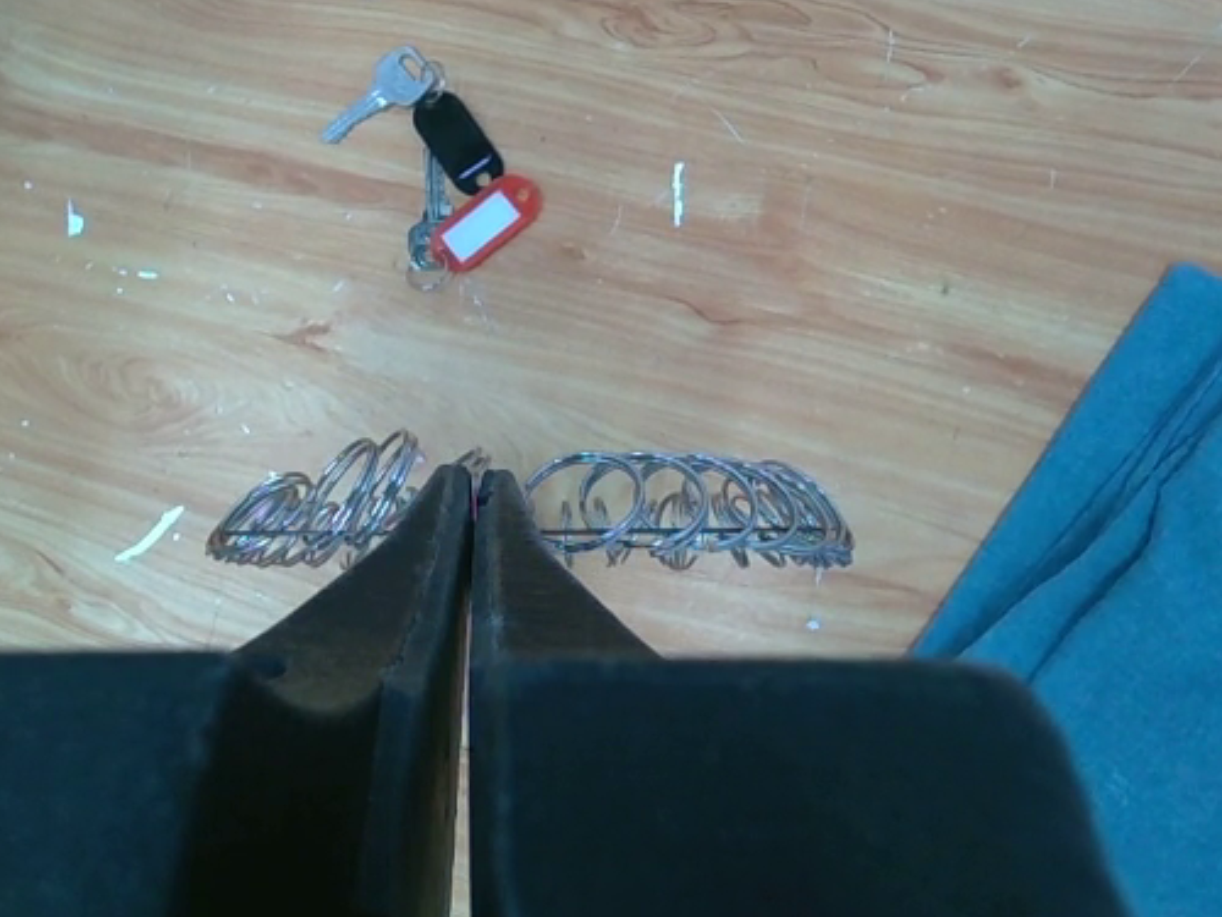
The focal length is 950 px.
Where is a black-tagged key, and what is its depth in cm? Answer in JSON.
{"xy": [453, 133], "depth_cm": 38.4}
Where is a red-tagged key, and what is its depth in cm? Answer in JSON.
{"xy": [482, 228], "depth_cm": 37.8}
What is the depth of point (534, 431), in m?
0.37
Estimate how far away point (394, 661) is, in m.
0.08
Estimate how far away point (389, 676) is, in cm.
7.1
